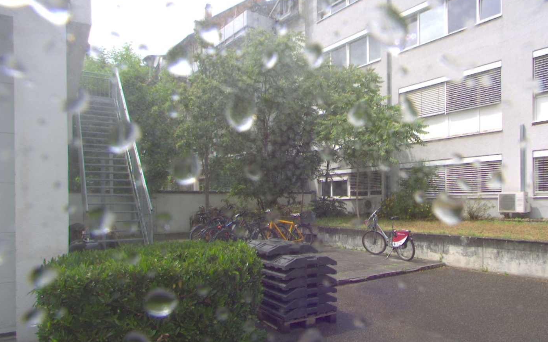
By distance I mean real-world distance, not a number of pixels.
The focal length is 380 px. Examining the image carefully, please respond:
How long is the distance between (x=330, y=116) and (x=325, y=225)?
365cm

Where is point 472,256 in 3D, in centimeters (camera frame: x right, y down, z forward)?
(419, 173, 765)

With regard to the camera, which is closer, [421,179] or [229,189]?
[421,179]

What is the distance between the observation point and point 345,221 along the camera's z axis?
12609 millimetres

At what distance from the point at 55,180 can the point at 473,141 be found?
12.9m

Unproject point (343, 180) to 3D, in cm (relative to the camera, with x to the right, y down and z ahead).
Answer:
(345, 45, 1864)

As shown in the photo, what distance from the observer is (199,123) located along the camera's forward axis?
11.6 m

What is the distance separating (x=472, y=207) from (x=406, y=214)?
215cm

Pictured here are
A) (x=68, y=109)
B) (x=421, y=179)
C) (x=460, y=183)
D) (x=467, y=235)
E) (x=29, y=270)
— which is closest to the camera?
(x=29, y=270)

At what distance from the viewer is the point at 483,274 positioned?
7.23 metres

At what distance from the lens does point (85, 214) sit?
27.6 ft

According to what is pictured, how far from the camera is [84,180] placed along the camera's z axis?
325 inches

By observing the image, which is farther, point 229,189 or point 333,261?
point 229,189

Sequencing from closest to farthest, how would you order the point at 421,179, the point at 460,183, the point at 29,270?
the point at 29,270
the point at 421,179
the point at 460,183

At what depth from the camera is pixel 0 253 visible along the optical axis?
5.16m

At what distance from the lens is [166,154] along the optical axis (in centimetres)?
1629

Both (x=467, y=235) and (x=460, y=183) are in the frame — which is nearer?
(x=467, y=235)

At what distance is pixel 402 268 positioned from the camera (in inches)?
303

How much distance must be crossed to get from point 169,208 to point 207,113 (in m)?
6.18

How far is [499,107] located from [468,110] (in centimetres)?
110

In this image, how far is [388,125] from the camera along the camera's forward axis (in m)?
12.3

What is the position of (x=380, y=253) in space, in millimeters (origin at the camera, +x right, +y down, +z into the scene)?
(2659, 1986, 9295)

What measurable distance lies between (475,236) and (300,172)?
6755 mm
